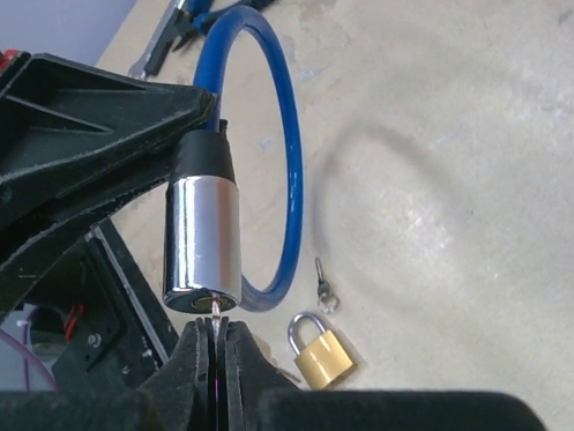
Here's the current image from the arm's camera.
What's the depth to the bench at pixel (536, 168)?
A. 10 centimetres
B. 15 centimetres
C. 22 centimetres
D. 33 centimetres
D. 33 centimetres
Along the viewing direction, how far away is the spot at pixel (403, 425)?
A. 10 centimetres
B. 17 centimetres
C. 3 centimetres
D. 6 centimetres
C. 3 centimetres
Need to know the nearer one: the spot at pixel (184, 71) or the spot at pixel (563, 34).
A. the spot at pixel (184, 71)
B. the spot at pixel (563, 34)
B. the spot at pixel (563, 34)
